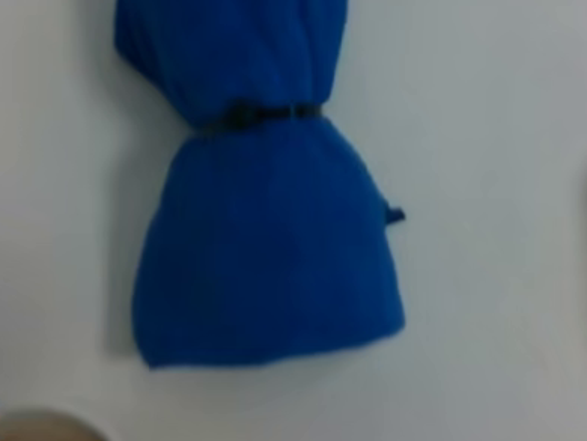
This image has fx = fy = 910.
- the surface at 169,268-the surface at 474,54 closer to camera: surface at 169,268
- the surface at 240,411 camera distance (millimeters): 318
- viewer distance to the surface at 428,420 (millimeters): 332
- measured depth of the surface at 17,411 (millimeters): 308
